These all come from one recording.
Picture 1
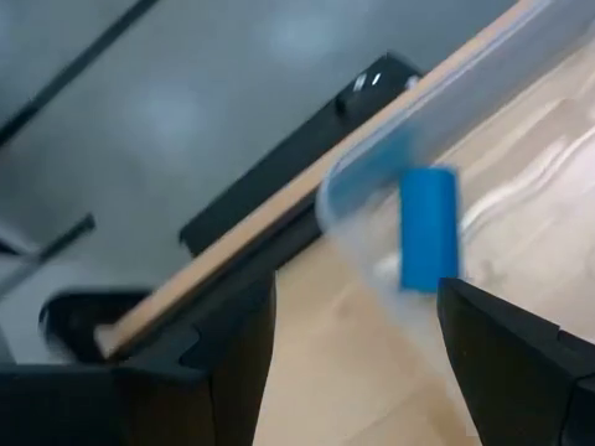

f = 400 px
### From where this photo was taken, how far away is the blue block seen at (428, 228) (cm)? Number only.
19.1

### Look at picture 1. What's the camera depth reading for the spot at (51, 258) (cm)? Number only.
139.1

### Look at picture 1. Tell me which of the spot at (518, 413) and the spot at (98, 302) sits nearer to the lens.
spot at (518, 413)

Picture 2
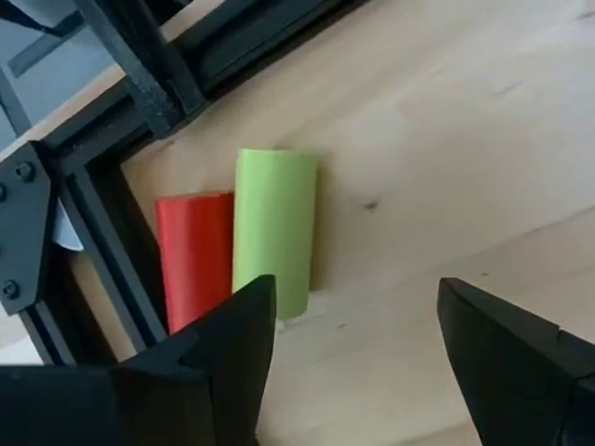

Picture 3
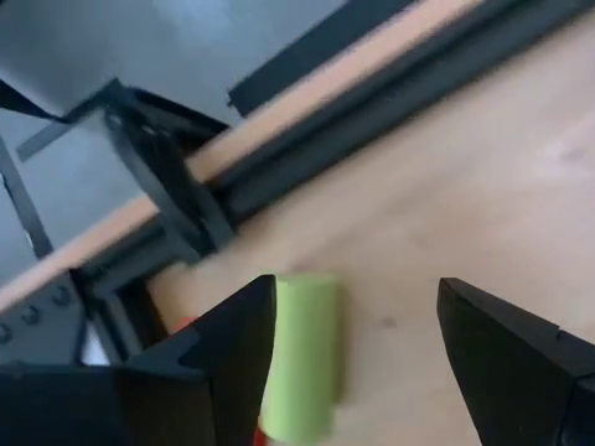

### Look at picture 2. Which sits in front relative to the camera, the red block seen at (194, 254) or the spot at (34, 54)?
red block seen at (194, 254)

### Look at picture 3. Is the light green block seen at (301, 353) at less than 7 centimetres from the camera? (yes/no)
no

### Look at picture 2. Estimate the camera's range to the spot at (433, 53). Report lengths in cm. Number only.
13.8

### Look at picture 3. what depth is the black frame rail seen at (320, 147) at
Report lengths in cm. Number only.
15.2

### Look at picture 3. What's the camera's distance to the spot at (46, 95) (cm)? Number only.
134.4

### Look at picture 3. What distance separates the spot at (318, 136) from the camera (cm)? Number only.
15.3

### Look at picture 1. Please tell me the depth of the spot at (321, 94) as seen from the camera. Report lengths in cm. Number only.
123.3

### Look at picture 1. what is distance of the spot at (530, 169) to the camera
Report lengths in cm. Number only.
21.2

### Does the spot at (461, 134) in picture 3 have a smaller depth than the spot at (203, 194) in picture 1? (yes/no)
yes

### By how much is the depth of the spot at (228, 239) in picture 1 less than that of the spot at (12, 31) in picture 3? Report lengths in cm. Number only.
114.8

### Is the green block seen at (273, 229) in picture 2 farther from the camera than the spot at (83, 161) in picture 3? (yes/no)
no

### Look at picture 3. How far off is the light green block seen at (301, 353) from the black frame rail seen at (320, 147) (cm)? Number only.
7.8

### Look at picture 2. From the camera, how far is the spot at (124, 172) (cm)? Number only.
18.6

